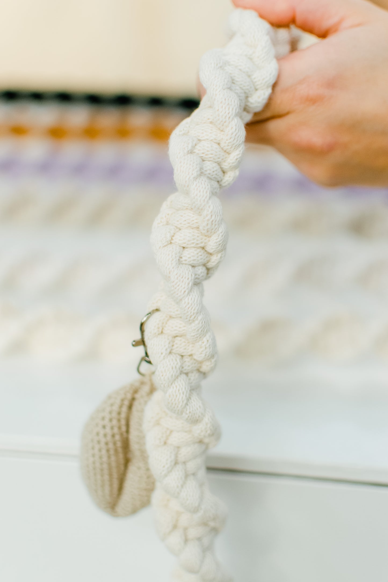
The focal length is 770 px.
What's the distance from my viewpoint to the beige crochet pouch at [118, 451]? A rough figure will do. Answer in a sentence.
The beige crochet pouch at [118, 451] has a depth from the camera of 16 inches.
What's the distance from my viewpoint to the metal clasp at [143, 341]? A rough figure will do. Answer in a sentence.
The metal clasp at [143, 341] has a depth from the camera of 15 inches.
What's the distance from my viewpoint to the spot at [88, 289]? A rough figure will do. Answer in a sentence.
The spot at [88, 289] has a depth from the camera of 23 inches.
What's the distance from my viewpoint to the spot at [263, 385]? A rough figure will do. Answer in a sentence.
The spot at [263, 385] has a depth from the camera of 20 inches.
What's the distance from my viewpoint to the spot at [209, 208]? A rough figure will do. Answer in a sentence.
The spot at [209, 208] has a depth from the camera of 14 inches.
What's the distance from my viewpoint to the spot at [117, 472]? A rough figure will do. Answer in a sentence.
The spot at [117, 472] has a depth from the camera of 16 inches.
